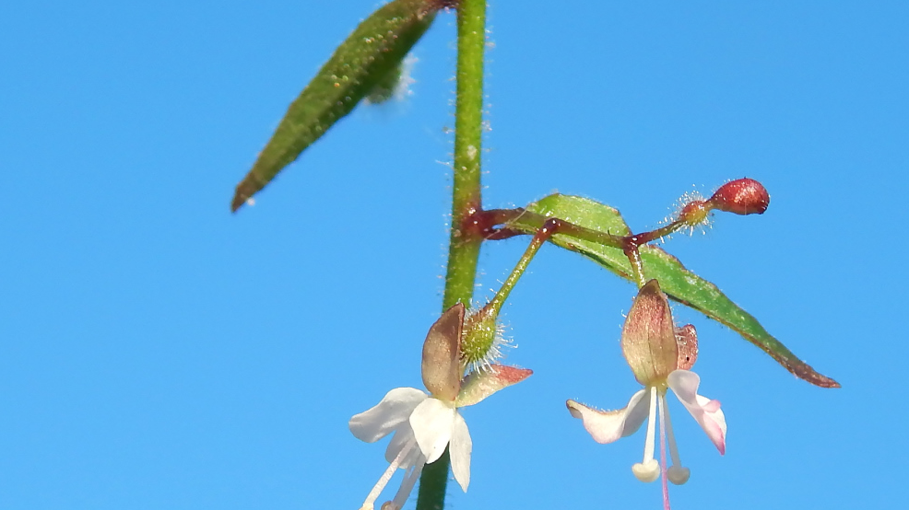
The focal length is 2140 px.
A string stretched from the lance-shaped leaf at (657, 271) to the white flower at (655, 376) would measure 0.4 centimeters.
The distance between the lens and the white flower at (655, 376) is 7.0 centimeters.
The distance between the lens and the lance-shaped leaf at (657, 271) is 7.1 centimeters.
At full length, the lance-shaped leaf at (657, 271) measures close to 1.2 centimeters.
